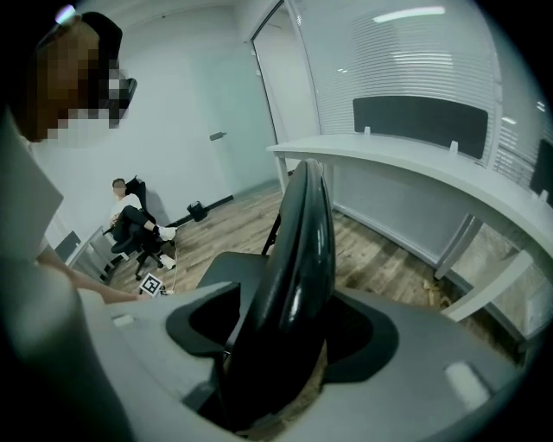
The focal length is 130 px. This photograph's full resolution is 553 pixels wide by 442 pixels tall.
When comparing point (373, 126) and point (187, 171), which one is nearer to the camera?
point (373, 126)

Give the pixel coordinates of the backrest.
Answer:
[297,251]

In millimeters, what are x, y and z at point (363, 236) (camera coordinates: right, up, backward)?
(726, -120, -986)

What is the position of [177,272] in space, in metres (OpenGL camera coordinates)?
(-1.011, -0.510, -1.074)

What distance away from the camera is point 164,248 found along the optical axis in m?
1.446

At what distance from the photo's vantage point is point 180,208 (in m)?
1.720

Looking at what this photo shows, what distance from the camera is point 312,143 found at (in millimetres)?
581

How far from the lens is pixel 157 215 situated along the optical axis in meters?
1.585

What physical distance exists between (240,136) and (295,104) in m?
1.059

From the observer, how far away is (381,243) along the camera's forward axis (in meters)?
0.877

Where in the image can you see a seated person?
(130,219)

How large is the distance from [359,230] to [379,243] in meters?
0.207

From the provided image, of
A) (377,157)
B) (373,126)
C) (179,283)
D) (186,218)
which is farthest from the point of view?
(186,218)

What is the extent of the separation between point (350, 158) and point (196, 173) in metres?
1.922

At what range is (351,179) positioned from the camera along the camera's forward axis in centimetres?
100.9

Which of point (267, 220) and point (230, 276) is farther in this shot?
point (267, 220)

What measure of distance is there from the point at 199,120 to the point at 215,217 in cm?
134.9

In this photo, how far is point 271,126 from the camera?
1.619 metres

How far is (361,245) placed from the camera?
922 millimetres
